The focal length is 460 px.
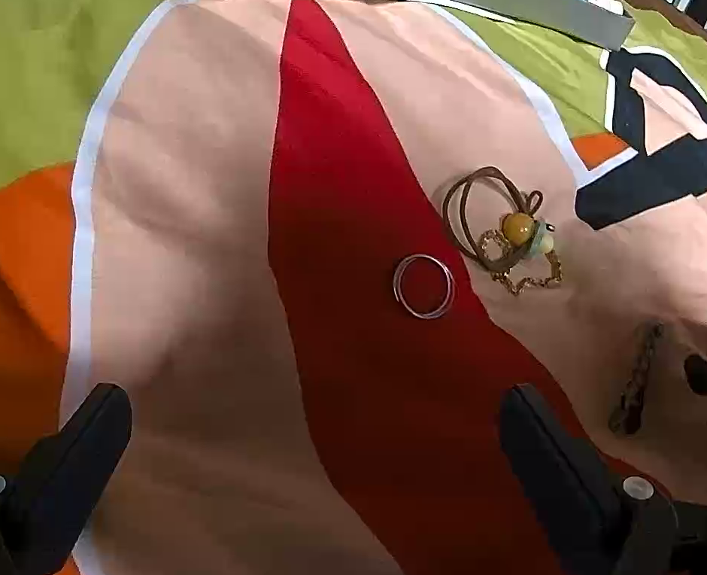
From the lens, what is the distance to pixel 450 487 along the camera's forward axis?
140 mm

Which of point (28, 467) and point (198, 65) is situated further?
point (198, 65)

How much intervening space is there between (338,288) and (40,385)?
0.123m

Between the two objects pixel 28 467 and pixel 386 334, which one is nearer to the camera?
pixel 28 467

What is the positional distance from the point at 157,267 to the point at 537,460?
139 millimetres

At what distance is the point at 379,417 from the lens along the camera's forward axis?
164mm

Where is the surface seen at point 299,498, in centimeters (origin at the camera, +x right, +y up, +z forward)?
(-1.4, -5.8, 11.6)

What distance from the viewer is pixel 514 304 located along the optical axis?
0.230m

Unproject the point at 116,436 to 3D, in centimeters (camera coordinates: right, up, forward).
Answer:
(-5.4, -3.6, 9.4)

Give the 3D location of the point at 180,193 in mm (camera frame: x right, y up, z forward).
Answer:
(-68, 37, 170)

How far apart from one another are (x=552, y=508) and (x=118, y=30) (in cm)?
24.7

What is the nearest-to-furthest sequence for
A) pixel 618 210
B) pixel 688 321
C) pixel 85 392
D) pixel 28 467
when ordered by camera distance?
pixel 28 467 < pixel 85 392 < pixel 688 321 < pixel 618 210

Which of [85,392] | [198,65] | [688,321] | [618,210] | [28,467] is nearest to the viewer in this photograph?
[28,467]

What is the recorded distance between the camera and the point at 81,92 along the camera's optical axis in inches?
6.30

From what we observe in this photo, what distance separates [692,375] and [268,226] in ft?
0.737

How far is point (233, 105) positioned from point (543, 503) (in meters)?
0.188

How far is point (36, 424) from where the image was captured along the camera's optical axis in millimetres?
102

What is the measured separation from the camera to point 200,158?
17.7cm

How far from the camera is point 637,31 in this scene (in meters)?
0.367

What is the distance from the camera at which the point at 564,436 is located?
89 mm

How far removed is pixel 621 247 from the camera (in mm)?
256

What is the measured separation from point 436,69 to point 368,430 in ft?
0.647
